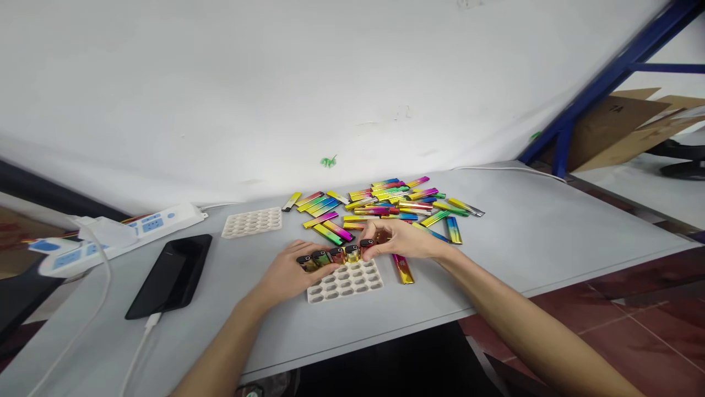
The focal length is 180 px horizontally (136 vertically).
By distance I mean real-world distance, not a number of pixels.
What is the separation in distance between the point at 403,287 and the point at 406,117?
1.385ft

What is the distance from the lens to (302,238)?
36.6 centimetres

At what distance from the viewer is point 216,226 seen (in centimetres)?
40.3

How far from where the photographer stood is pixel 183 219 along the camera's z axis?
38.6cm

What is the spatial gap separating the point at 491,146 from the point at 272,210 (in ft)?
2.11

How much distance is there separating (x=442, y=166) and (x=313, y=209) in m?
0.43

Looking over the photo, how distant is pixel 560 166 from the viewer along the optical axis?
0.51 metres

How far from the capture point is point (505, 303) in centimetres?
21.4

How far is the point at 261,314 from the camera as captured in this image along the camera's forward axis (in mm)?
225

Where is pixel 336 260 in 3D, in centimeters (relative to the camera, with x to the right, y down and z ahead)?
(-3.2, 13.5, 29.2)

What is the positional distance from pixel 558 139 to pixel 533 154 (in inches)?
3.16

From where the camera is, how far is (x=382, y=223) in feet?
0.90

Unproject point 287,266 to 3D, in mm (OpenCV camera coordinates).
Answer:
(-101, 131, 259)

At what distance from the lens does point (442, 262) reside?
0.815 ft

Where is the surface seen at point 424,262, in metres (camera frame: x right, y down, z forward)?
(0.122, 0.150, 0.314)

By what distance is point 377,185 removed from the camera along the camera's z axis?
0.47m

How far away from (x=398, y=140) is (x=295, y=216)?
0.34 m

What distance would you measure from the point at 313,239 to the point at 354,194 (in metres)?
0.17
